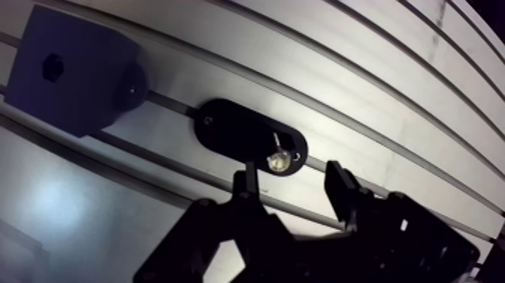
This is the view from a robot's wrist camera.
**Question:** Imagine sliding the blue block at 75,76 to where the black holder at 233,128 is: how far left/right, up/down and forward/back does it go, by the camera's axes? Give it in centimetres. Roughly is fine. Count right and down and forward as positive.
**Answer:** [+10, +3, +8]

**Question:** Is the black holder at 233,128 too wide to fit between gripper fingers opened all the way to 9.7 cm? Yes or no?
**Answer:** no

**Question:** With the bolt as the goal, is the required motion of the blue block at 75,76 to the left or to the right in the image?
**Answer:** right

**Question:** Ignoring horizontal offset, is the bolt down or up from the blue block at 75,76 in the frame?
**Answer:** down

